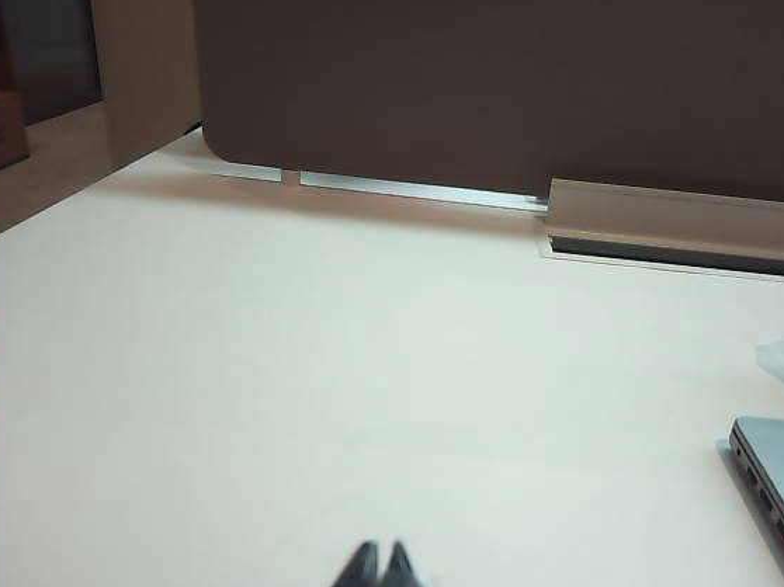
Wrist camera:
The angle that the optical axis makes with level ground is 26 deg.
